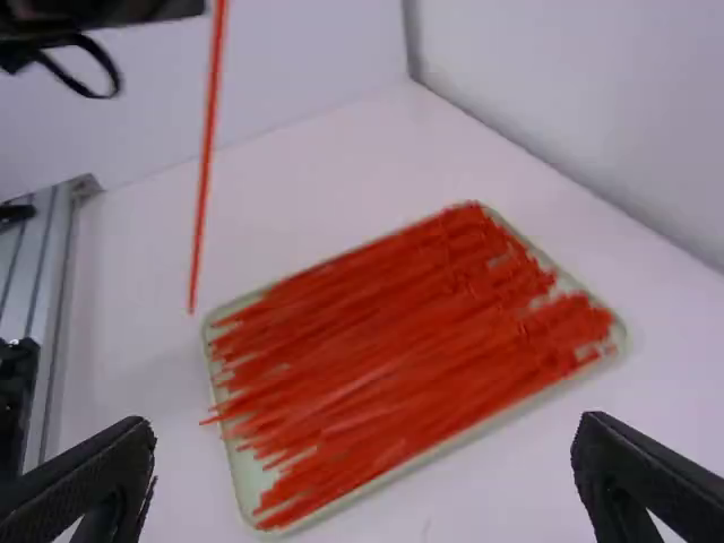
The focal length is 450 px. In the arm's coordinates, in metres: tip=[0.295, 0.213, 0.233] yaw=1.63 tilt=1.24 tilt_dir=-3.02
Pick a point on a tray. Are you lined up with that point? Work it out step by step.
Tray: pixel (250, 480)
Going straight down, the gripper lands: below the image
Error right in the image ≈ -0.150 m
Error up in the image ≈ 0.099 m
Image right, in the arm's axes = (cos(yaw), sin(yaw)) = (cos(1.63), sin(1.63)) = (-0.059, 0.998)
Image up, in the arm's axes = (-sin(yaw), cos(yaw)) = (-0.998, -0.059)
Move = error right * image right + error up * image up = -0.150 * (-0.059, 0.998) + 0.099 * (-0.998, -0.059) = (-0.090, -0.156) m
Target = tip + move = (0.295, 0.213) + (-0.090, -0.156) = (0.205, 0.057) m
Distance to move = sqrt((-0.090)^2 + (-0.156)^2) = 0.180 m
Lined up (within 0.02 m)? 0.180 >= 0.02, so no
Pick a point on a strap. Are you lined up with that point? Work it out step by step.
Strap: pixel (76, 40)
Going straight down, the gripper lands: below the image
Error right in the image ≈ -0.116 m
Error up in the image ≈ 0.165 m
Image right, in the arm's axes = (cos(yaw), sin(yaw)) = (cos(1.63), sin(1.63)) = (-0.059, 0.998)
Image up, in the arm's axes = (-sin(yaw), cos(yaw)) = (-0.998, -0.059)
Move = error right * image right + error up * image up = -0.116 * (-0.059, 0.998) + 0.165 * (-0.998, -0.059) = (-0.158, -0.126) m
Target = tip + move = (0.295, 0.213) + (-0.158, -0.126) = (0.137, 0.087) m
Distance to move = sqrt((-0.158)^2 + (-0.126)^2) = 0.202 m
Lined up (within 0.02 m)? 0.202 >= 0.02, so no
